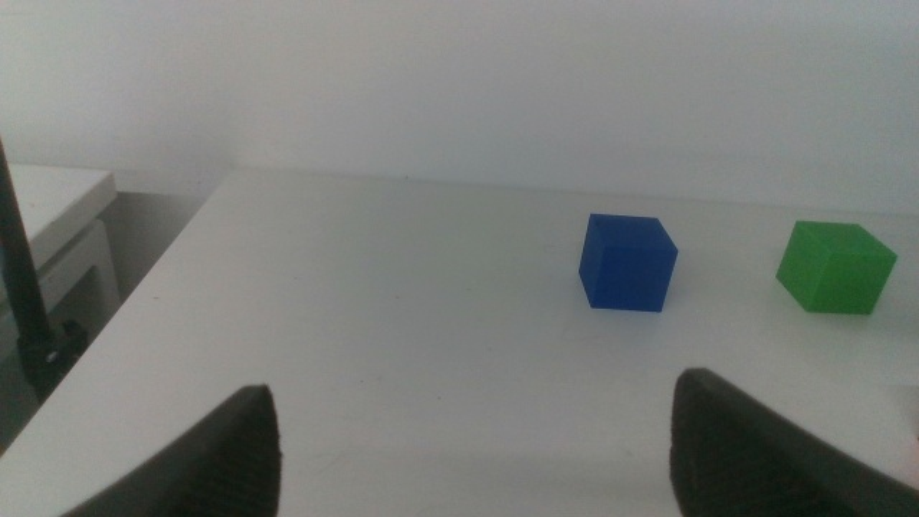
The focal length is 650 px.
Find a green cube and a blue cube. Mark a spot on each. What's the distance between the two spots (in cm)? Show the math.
Green cube: pixel (837, 260), depth ≈ 45.4 cm
Blue cube: pixel (629, 250), depth ≈ 43.8 cm
Difference across the image ≈ 14.9 cm
Depth difference = 45.4 − 43.8 = 1.6 cm
Total distance = √(difference across the image² + depth difference²) = √(14.9² + 1.6²) = 15.0 cm
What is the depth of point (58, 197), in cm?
58.2
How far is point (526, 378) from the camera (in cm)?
39.2
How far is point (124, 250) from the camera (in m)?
0.706
